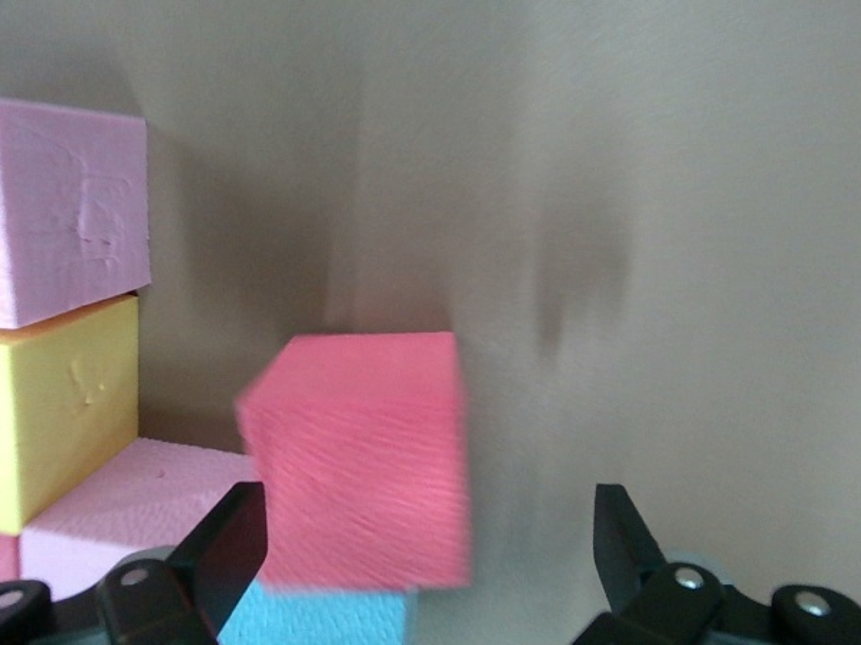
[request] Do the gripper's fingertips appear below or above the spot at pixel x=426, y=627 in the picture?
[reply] above
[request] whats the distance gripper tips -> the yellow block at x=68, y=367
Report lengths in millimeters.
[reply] 123
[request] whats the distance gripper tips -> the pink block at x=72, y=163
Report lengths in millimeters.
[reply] 148
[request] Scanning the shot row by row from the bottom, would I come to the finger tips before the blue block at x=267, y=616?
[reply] no
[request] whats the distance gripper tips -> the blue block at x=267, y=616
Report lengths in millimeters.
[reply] 61
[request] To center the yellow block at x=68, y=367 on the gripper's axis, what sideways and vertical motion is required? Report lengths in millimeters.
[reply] left: 115, up: 41
